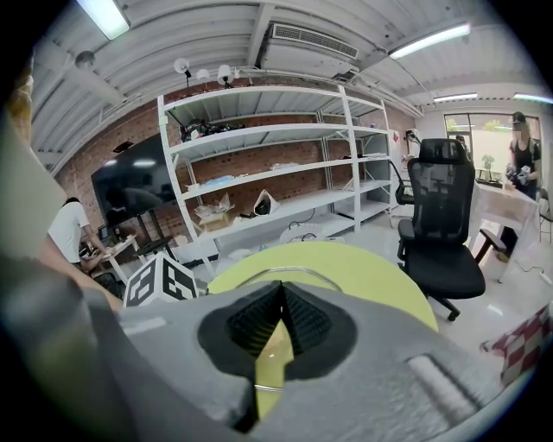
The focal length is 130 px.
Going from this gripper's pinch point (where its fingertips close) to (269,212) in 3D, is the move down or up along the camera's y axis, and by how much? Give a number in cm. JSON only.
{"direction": "up", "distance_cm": 10.0}

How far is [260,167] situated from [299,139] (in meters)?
0.716

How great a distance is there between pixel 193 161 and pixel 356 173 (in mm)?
2088

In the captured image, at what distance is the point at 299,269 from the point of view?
1.225ft

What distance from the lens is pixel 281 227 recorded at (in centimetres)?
204.5

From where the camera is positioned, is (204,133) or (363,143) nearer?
(204,133)

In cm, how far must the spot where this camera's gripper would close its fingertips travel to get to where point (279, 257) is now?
36.5

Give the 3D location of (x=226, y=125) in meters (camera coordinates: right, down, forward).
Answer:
(-0.503, -0.882, 1.057)

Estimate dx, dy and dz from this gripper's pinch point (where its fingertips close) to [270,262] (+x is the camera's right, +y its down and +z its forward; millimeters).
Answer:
(-22, 106, 335)

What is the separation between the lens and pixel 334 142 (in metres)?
2.017

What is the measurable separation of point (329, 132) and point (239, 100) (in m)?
1.168

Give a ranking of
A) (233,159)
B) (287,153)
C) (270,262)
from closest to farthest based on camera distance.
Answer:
1. (270,262)
2. (233,159)
3. (287,153)

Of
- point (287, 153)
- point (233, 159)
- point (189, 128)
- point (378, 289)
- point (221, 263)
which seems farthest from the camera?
point (287, 153)

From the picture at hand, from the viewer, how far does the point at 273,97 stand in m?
1.129

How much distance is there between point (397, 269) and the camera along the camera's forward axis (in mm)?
271

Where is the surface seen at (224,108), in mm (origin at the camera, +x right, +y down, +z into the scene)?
(-615, -1221, 1150)

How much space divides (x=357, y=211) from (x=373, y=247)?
20.91 inches

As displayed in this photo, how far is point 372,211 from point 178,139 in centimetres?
307.7

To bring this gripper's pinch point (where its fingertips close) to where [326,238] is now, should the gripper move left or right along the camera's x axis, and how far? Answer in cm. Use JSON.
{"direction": "right", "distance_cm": 60.0}

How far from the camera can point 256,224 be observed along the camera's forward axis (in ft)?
4.233

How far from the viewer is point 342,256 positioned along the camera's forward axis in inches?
15.30

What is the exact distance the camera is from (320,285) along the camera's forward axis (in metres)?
0.309

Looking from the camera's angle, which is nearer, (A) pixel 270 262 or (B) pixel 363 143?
(A) pixel 270 262

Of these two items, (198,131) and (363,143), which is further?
(363,143)

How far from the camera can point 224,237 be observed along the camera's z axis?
183.2 cm

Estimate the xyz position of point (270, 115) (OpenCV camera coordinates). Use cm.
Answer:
(-12.9, -142.2, 155.0)

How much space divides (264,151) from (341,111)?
154.3 cm
